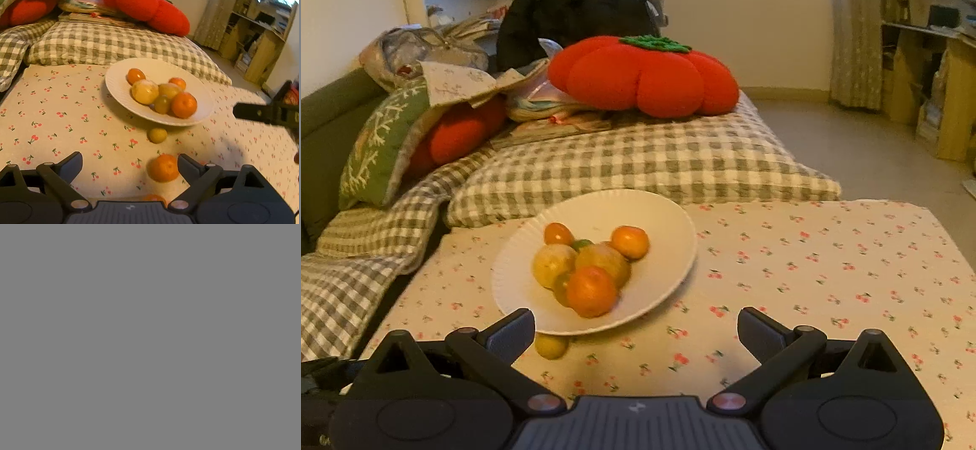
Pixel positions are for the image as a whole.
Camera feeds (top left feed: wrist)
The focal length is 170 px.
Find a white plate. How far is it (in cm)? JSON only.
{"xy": [158, 65], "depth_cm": 38.2}
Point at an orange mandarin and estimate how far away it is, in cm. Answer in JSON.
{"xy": [163, 171], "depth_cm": 20.1}
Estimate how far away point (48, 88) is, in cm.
30.7
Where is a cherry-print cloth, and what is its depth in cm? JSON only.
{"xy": [48, 120], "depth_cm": 25.5}
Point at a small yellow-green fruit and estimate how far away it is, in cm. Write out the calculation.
Location: (158, 135)
Endpoints: (147, 135), (167, 135)
Size in pixels = 167 - 147 = 20 px
Real size: about 3.1 cm
Distance = focal length * real size / size in pixels = 170 * 3.1 / 20 = 26.4 cm
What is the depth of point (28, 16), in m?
0.40
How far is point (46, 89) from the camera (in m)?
0.30
